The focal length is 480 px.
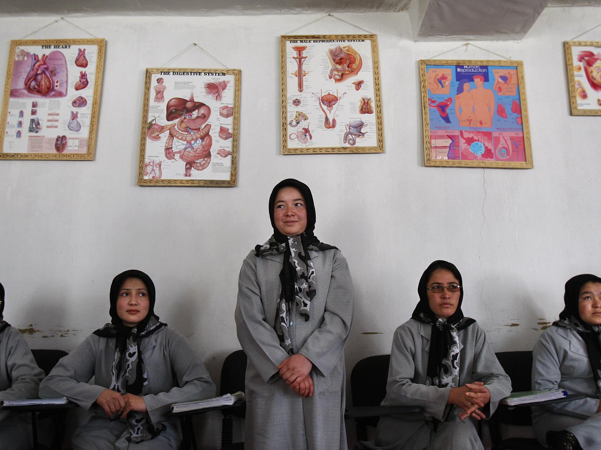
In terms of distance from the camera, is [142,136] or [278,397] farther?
[142,136]

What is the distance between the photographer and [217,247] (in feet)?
10.2

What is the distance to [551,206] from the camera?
10.5ft

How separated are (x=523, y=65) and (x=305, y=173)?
5.70 ft

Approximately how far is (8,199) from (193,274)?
1354 mm

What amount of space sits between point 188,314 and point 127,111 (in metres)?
1.46

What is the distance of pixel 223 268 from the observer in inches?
121

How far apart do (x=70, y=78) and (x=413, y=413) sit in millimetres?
3052

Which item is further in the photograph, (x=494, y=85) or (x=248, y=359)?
(x=494, y=85)

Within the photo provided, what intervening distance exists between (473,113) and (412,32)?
0.73 metres

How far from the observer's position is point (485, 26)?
3279mm

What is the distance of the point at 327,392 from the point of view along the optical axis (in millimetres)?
2084

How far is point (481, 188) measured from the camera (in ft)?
10.5

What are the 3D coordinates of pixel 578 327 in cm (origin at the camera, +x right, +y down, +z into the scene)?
(150, 56, 262)

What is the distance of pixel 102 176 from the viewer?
3197mm

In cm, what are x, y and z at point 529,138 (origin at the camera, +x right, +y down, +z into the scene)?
(155, -58, 326)

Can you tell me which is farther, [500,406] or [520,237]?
[520,237]

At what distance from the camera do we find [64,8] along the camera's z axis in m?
3.38

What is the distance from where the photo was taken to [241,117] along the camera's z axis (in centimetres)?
328

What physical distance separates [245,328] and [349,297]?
1.64ft

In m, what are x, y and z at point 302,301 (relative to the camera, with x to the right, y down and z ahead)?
(0.01, 0.34, 2.16)
